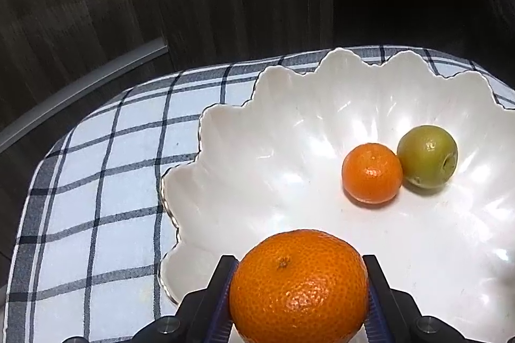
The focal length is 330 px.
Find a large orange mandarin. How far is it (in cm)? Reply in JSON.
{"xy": [298, 297], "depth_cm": 8.4}
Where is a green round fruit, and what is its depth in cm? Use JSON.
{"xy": [428, 156], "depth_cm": 21.9}
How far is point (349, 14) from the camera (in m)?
0.686
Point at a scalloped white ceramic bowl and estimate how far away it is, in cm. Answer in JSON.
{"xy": [407, 95], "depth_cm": 26.4}
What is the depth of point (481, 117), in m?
0.240
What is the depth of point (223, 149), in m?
0.224
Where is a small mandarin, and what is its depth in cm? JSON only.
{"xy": [371, 173], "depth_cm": 21.9}
